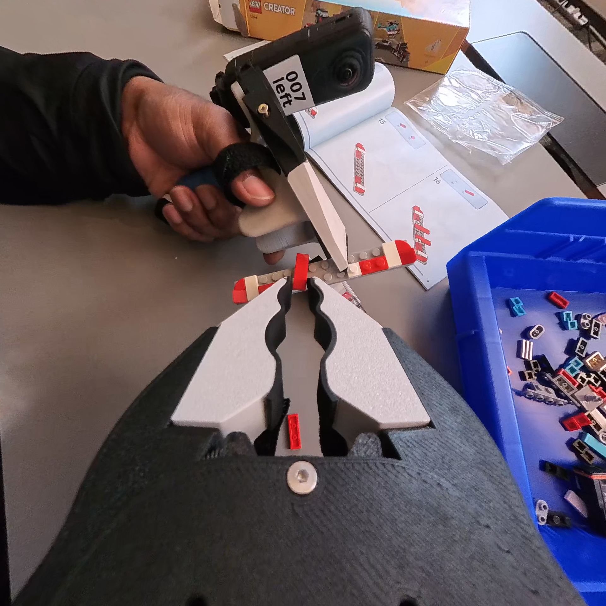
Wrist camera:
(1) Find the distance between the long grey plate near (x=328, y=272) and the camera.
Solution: About 0.158 m
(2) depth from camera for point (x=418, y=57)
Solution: About 0.314 m
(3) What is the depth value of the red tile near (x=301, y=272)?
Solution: About 0.153 m
